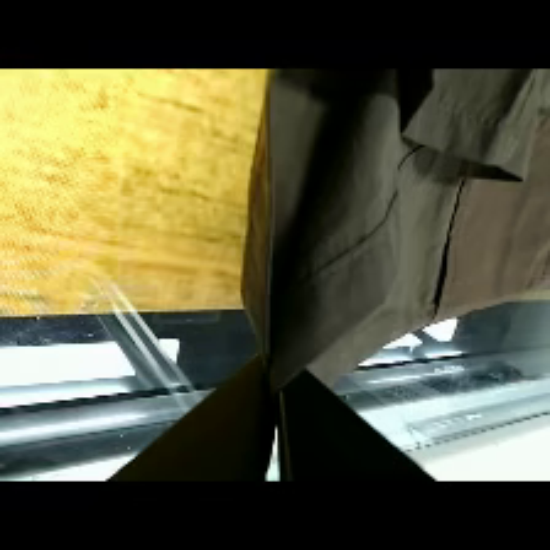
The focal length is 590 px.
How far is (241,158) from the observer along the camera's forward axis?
19.0cm

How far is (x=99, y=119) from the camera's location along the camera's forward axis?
16.1 cm

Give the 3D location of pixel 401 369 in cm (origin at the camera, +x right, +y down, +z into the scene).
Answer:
(7.6, 4.5, 31.2)

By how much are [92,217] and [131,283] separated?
0.091 ft

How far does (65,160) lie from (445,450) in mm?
305

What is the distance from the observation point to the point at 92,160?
0.165m

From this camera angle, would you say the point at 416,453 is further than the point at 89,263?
Yes

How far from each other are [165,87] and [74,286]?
65mm

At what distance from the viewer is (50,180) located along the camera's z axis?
0.530 feet

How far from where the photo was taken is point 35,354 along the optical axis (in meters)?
0.185

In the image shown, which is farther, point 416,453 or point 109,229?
point 416,453

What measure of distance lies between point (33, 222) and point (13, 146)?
2.2 cm

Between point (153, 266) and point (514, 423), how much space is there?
31.8 cm

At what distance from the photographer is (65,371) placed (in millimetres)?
193

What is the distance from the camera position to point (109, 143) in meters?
0.165

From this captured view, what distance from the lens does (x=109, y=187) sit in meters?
0.171

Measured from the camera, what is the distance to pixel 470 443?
1.263 feet

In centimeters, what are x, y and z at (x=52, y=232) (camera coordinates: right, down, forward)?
(-5.8, -1.5, 16.9)

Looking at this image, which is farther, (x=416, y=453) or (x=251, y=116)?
(x=416, y=453)

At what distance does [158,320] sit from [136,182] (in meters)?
0.052

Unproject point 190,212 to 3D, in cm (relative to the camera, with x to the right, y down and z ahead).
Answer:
(-2.1, -2.3, 18.9)
